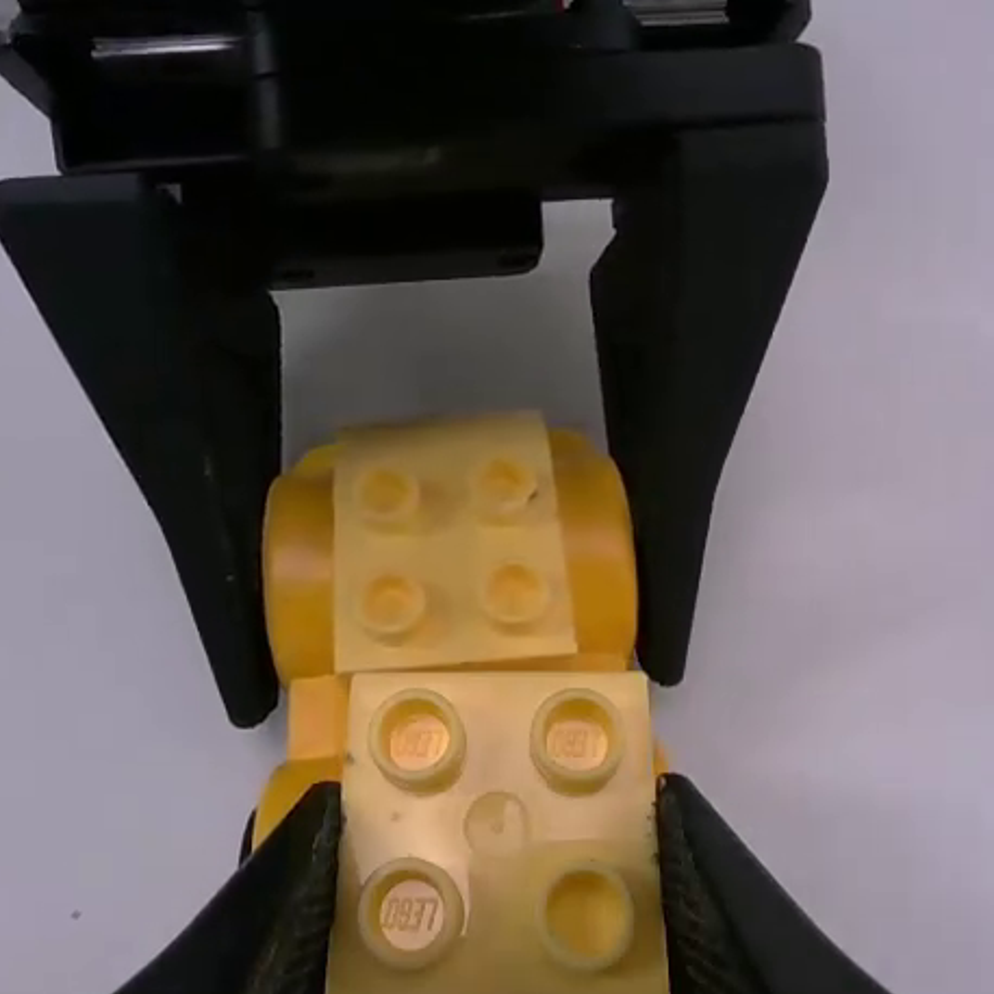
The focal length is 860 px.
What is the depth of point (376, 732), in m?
0.09
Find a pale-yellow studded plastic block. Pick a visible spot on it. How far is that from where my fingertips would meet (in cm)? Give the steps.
Where the fingertips would meet: pixel (503, 827), depth ≈ 9.5 cm
Pale-yellow studded plastic block: pixel (498, 890), depth ≈ 8.4 cm
Forward = object depth − fingertip depth = 8.4 − 9.5 = -1.1 cm
Right of the fingertips ≈ -0.1 cm
Down from the fingertips ≈ 0.2 cm
Straight-line distance = √(forward² + right² + down²) = √((-1.1)² + (-0.1)² + 0.2²) = 1.1 cm
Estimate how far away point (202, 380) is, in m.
0.11
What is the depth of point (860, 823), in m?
0.14
